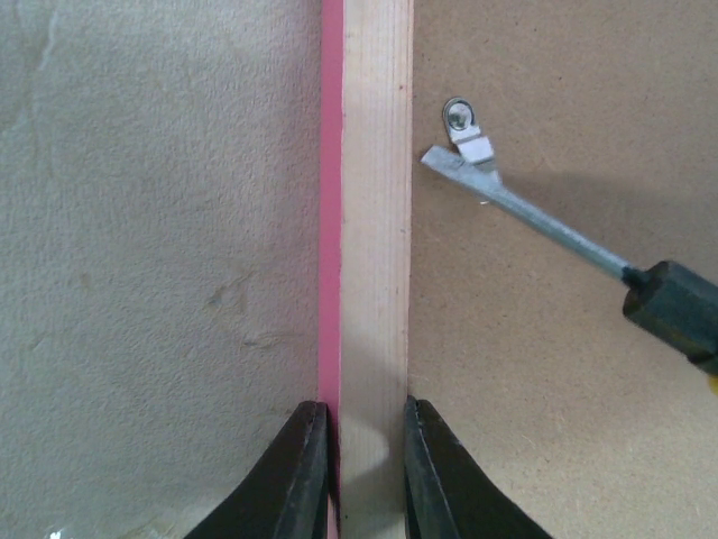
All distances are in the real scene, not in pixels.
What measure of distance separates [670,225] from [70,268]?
0.484ft

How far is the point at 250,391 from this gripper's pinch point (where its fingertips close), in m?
0.027

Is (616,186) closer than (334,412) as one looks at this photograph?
No

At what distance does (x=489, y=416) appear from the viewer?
0.112 m

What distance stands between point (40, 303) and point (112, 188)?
0.026 meters

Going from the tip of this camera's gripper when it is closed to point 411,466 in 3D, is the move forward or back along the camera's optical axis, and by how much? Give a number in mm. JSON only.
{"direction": "back", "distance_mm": 19}

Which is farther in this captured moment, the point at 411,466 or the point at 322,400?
the point at 322,400

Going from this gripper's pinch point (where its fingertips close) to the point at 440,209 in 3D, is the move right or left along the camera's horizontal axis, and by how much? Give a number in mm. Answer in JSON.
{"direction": "right", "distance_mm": 18}

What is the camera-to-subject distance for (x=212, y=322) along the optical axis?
3.71 inches

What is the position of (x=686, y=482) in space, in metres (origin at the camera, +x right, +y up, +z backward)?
(0.100, -0.065, -0.134)

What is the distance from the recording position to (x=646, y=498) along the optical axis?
5.16 inches

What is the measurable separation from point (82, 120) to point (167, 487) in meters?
0.077

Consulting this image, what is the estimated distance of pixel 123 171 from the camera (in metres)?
0.087

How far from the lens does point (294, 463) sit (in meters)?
0.065

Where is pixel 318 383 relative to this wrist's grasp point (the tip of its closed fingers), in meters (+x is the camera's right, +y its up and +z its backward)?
(-0.011, 0.008, -0.005)

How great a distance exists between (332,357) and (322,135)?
0.048 metres

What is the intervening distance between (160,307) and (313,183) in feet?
0.138

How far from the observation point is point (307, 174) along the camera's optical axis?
0.323 feet

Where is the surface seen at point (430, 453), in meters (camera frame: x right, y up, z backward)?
(0.011, -0.028, -0.067)

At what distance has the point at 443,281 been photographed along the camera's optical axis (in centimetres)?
10.7

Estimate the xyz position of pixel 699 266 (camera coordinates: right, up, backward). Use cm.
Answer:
(9.7, 0.1, -12.5)

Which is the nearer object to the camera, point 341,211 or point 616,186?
point 341,211

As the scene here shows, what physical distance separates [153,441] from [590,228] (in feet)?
0.381

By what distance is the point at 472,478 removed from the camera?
60mm

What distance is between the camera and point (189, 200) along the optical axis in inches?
3.59
